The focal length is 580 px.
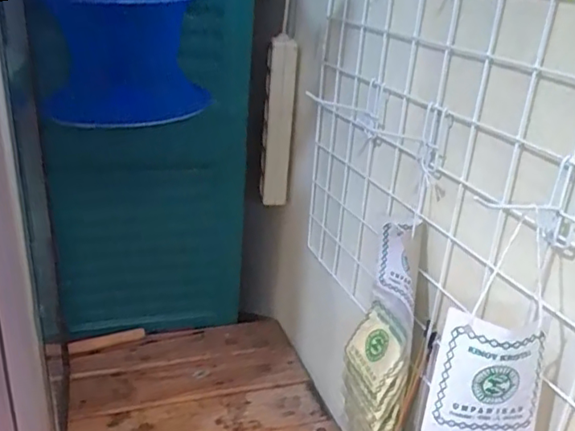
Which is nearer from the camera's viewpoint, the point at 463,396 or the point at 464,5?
the point at 463,396

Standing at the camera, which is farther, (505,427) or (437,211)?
(437,211)

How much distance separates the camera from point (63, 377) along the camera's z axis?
0.916 meters

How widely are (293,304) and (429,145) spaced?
0.594 metres

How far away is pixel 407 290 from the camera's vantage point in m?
0.660

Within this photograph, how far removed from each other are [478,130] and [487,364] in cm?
21.9

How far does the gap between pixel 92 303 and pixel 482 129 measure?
71.3 centimetres

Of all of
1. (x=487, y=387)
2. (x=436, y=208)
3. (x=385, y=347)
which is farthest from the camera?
(x=385, y=347)

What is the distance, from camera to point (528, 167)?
0.492 meters

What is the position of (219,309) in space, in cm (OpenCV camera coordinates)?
(-12.1, 16.8, 103.9)

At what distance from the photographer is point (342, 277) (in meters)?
0.836

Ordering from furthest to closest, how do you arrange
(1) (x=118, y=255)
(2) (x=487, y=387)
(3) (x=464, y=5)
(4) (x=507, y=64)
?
(1) (x=118, y=255) → (3) (x=464, y=5) → (4) (x=507, y=64) → (2) (x=487, y=387)

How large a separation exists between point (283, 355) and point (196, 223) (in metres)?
0.268

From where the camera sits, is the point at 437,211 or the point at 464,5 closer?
the point at 464,5

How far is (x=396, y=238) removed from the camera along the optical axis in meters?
0.641

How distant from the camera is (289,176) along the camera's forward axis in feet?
3.412

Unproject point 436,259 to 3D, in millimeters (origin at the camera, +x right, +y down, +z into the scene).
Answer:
(157, 46, 609)

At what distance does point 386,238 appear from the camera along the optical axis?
0.653 m

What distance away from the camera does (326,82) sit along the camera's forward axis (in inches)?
34.15

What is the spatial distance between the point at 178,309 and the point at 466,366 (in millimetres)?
666

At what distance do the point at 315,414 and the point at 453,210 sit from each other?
431 mm

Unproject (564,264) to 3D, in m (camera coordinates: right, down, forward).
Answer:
(0.223, 0.040, 0.465)

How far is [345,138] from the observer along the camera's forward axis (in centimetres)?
81.9
